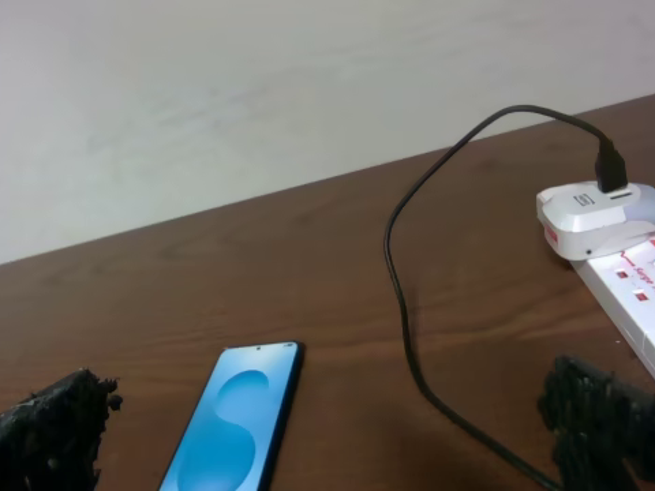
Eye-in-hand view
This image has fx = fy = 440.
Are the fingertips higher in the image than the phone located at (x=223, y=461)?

yes

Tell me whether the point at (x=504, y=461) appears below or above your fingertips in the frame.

below

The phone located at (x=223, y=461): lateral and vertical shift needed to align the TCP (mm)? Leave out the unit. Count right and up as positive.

[-58, -176]

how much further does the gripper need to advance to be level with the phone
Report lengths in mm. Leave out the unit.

129

